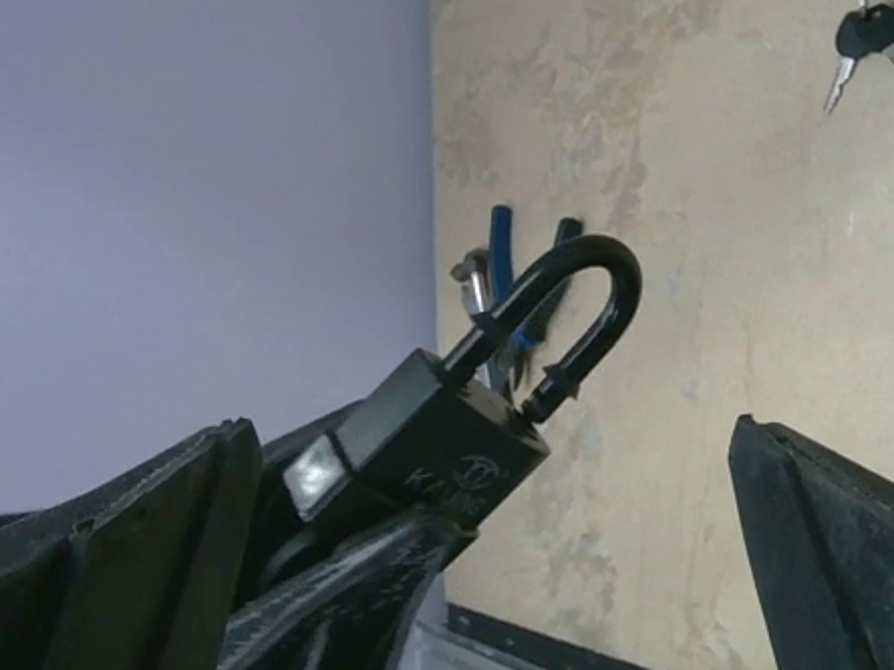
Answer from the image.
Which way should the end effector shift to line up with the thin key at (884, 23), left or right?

Right.

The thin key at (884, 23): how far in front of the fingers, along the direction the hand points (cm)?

32.5 centimetres.

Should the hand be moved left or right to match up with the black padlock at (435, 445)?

Left.

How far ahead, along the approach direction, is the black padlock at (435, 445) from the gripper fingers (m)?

0.044 metres.

